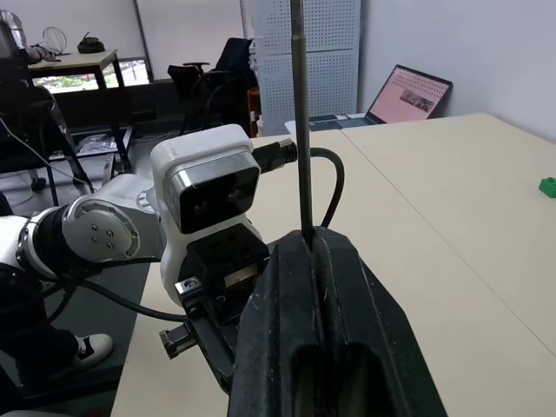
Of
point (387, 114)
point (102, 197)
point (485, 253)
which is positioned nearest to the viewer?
point (102, 197)

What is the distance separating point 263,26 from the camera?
4.139ft

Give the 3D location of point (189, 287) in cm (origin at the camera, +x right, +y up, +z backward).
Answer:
(-4.0, -3.7, -16.4)

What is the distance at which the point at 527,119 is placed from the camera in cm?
72.1

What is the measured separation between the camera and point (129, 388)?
0.994 ft

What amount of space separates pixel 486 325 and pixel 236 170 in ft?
1.060

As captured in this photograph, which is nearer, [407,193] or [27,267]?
[27,267]

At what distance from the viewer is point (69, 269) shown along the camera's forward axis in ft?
0.918

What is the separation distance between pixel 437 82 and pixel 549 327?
0.815 metres

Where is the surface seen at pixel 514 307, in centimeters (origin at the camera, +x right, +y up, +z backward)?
(24.9, -10.1, -34.8)

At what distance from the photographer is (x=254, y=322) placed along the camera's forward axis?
6.5cm

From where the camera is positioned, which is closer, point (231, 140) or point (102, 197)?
point (231, 140)

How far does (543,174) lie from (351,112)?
3.094 ft

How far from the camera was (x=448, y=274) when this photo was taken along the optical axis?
1.286 feet

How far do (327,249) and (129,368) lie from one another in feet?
1.033

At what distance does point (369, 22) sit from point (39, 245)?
1.332 m

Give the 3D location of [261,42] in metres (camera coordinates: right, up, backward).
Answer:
(-0.045, 0.644, -1.289)

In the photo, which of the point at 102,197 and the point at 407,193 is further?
the point at 407,193

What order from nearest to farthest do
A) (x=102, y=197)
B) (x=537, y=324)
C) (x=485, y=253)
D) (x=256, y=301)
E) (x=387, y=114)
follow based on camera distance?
1. (x=256, y=301)
2. (x=102, y=197)
3. (x=537, y=324)
4. (x=485, y=253)
5. (x=387, y=114)

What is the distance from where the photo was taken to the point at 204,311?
156 millimetres

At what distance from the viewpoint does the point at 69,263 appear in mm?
276

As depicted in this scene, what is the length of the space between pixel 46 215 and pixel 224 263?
196mm

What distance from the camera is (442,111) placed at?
3.172 feet
